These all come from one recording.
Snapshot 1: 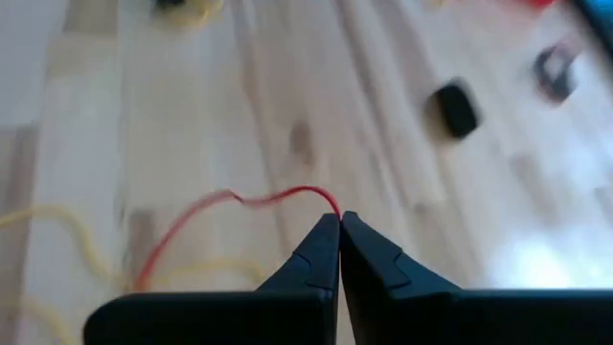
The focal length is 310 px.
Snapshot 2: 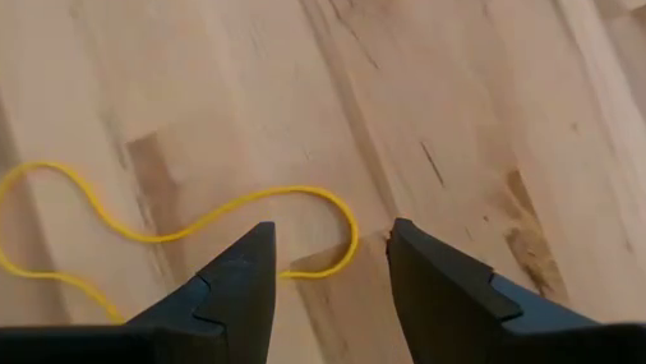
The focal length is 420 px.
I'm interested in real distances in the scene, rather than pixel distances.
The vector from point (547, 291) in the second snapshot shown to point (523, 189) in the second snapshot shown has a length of 3.6 centimeters.
